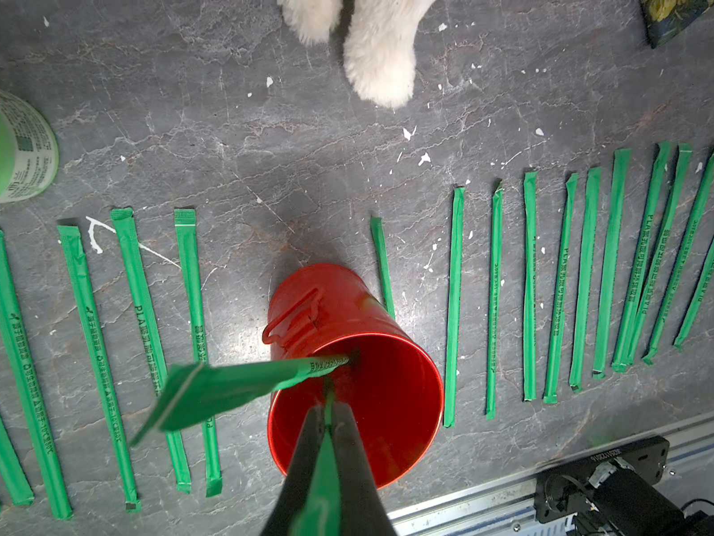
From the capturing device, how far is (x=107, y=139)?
0.180 metres

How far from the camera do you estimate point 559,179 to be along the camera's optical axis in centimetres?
29.6

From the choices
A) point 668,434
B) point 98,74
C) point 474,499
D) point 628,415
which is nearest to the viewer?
point 98,74

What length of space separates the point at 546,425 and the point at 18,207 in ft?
1.752

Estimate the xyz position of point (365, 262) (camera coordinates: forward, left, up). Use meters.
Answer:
(0.258, -0.006, 0.005)

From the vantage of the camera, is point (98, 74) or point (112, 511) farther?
point (112, 511)

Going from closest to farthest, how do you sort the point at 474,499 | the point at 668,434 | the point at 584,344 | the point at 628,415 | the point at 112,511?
the point at 112,511 < the point at 584,344 < the point at 474,499 < the point at 628,415 < the point at 668,434

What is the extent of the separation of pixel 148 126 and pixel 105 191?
5.1cm

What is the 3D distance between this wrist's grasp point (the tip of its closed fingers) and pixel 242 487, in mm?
257

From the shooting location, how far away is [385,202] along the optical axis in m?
0.250

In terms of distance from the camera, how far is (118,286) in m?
0.205

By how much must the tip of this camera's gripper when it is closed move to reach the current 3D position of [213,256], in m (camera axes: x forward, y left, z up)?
(0.123, 0.101, 0.055)

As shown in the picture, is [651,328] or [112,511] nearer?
[112,511]

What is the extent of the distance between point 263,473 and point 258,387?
243mm

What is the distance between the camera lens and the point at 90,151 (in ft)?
0.586

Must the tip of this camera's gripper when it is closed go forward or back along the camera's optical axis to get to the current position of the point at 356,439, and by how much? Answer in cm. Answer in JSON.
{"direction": "back", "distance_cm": 1.8}

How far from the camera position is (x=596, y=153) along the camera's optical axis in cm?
30.1

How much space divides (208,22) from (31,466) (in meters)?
0.341

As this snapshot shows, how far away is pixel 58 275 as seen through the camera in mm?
191

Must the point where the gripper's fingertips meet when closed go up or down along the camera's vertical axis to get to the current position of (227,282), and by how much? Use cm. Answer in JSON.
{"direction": "up", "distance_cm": 3.6}

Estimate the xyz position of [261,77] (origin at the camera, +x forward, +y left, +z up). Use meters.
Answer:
(0.198, 0.067, 0.124)

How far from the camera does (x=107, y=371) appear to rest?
0.703 feet

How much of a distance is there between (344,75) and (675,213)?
1.259ft

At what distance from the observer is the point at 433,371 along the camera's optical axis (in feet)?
0.537

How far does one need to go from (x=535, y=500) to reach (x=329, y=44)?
1.736 ft

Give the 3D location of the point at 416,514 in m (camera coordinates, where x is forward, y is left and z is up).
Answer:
(0.362, -0.066, -0.263)

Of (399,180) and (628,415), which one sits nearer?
(399,180)
